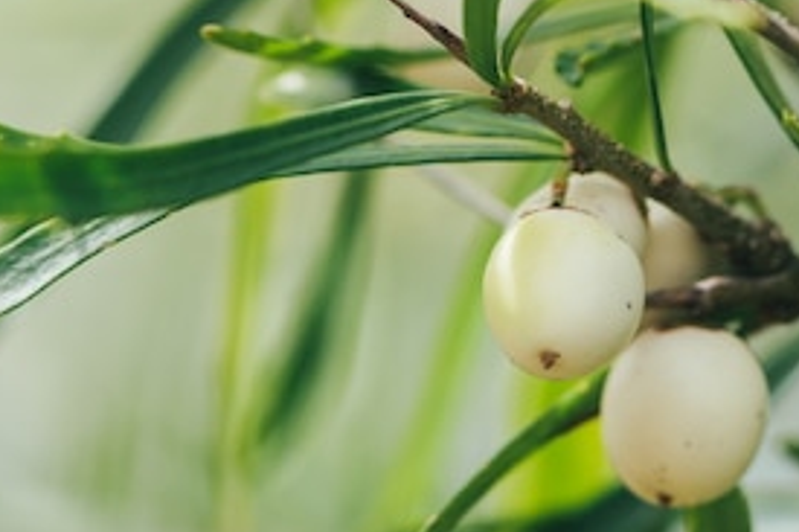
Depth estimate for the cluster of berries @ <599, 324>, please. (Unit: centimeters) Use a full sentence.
Seen from the camera, the cluster of berries @ <599, 324> lies at a depth of 13.3cm.
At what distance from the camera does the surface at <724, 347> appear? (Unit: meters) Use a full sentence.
Looking through the camera, the surface at <724, 347> is about 0.139m away.
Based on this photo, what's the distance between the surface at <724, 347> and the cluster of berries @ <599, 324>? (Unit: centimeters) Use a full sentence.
Between the surface at <724, 347> and the cluster of berries @ <599, 324>, the distance is 0.8cm.
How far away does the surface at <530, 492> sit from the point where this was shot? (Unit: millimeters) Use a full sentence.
Looking through the camera, the surface at <530, 492> is about 173mm away.
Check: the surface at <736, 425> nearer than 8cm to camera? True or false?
False
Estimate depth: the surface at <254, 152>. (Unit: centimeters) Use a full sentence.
The surface at <254, 152> appears at a camera distance of 12.6cm.
